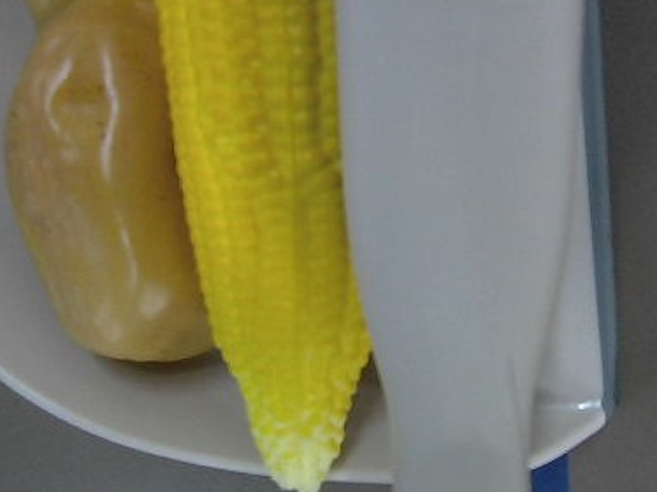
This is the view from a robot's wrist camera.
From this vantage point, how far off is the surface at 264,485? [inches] 10.3 in.
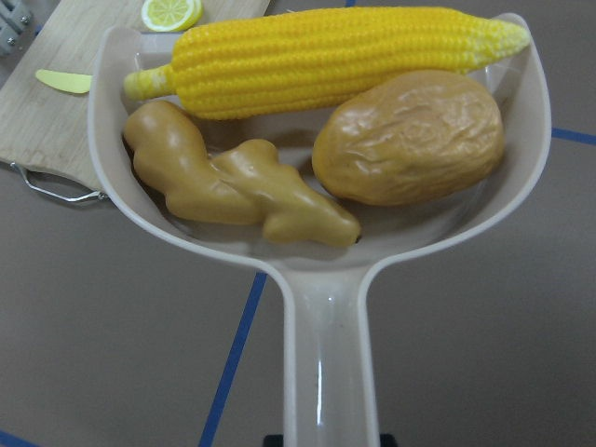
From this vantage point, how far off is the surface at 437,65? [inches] 7.7 in.
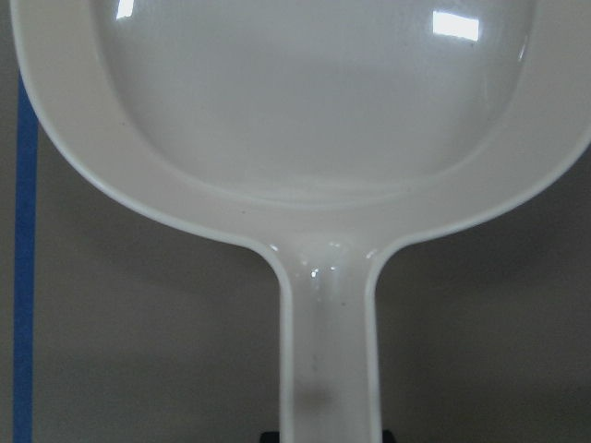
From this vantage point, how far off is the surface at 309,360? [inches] 5.7 in.
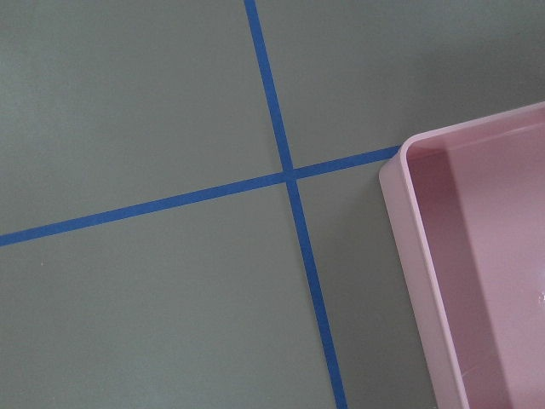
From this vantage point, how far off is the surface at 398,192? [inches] 11.9 in.
